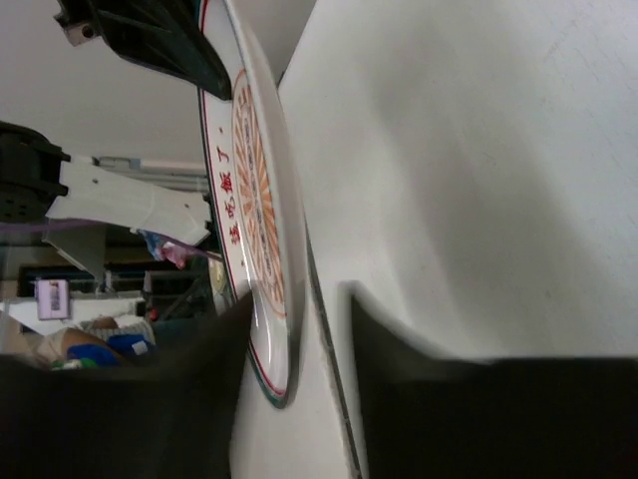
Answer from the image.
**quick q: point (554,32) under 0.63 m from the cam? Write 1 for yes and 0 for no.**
1

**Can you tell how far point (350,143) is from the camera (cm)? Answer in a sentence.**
Looking through the camera, point (350,143) is about 48.9 cm away.

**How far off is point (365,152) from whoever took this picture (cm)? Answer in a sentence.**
Along the camera's viewing axis, point (365,152) is 45.9 cm out.

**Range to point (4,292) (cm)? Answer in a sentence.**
Point (4,292) appears at a camera distance of 286.5 cm.

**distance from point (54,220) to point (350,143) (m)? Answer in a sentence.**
The vector from point (54,220) to point (350,143) has a length of 0.403 m.

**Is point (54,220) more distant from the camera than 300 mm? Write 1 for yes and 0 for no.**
1

